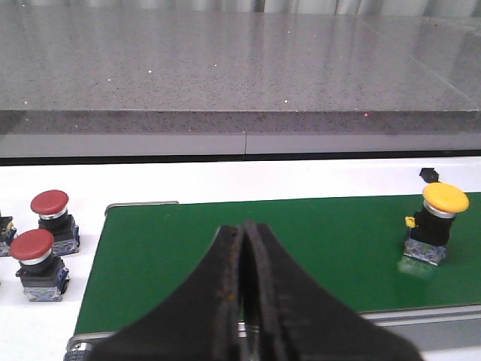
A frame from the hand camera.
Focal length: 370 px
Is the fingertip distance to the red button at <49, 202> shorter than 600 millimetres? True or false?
True.
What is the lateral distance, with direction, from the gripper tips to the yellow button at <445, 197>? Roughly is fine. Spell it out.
Right: one hundred ninety-three millimetres.
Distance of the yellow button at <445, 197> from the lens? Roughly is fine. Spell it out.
Three hundred forty-eight millimetres.
